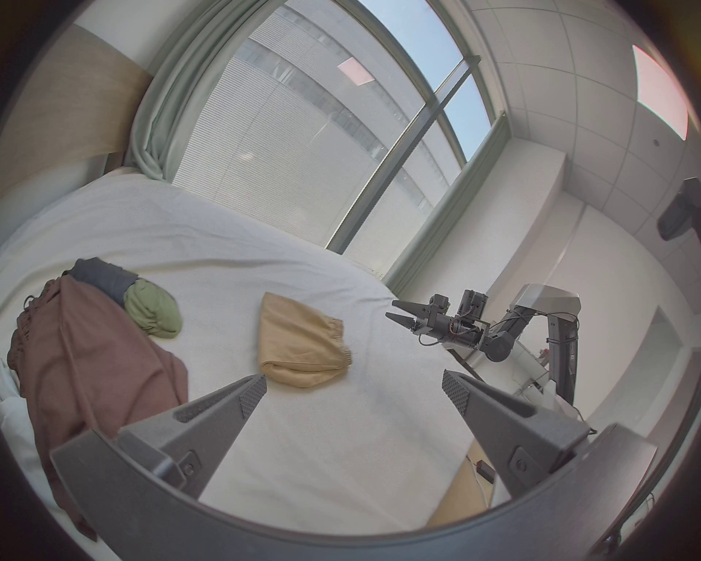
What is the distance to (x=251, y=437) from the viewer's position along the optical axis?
0.713 ft

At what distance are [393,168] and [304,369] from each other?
60.76 inches

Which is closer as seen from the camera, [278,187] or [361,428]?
[361,428]

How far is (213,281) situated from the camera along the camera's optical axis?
437mm

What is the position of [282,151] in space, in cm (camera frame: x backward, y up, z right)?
(-103.8, 83.9, -44.2)

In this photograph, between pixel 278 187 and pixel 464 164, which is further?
pixel 464 164

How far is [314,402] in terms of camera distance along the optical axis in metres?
0.343

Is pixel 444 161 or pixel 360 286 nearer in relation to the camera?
pixel 360 286

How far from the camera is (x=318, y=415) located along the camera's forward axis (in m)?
0.322

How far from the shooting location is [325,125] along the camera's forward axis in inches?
41.68

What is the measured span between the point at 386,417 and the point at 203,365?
1.388 feet

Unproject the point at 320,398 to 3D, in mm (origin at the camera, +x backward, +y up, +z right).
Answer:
(-360, -252, -64)

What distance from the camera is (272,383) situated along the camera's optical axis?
1.066 ft

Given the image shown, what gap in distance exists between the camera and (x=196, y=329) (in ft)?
0.999

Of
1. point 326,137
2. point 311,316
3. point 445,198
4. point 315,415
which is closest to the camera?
point 315,415

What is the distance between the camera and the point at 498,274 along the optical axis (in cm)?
163.2

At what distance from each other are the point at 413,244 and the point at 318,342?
5.681 ft

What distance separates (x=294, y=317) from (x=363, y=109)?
149.1cm

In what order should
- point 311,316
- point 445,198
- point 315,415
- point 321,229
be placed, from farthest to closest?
1. point 445,198
2. point 321,229
3. point 311,316
4. point 315,415

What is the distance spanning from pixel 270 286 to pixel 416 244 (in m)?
1.662

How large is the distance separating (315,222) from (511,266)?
2.139m

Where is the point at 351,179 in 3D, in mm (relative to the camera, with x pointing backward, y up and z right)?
(-1407, 806, 7)

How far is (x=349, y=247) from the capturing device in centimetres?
166.7
